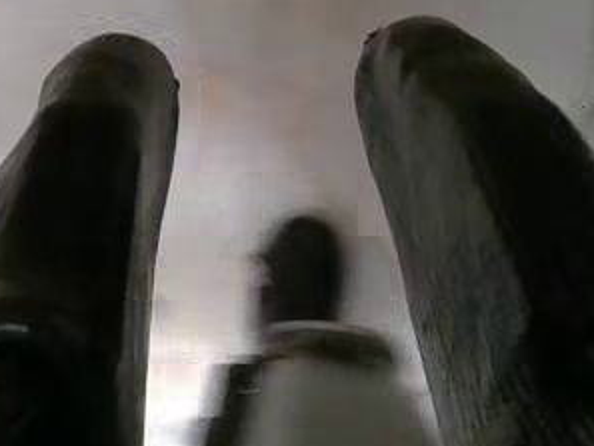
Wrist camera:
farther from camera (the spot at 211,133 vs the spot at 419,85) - the spot at 211,133
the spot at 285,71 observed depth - 0.644 m
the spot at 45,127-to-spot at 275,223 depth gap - 0.590 m
